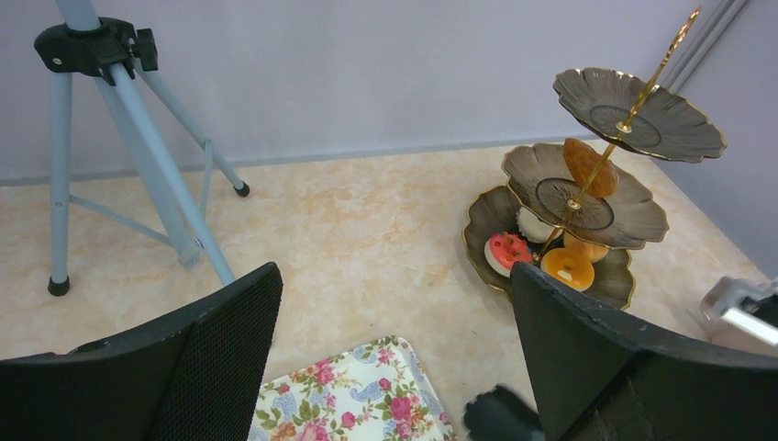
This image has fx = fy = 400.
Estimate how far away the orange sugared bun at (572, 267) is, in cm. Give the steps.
Physical size ~ 6.7 cm
Opposite edges: (547, 253), (592, 279)
Size in the image = sqrt((592 - 547)**2 + (279 - 253)**2) = 52 px
Depth = focal length * physical size / size in the image = 400 * 6.7 / 52 = 51.5 cm
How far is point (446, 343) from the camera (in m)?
0.487
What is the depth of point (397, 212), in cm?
61.5
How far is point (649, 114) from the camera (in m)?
0.436
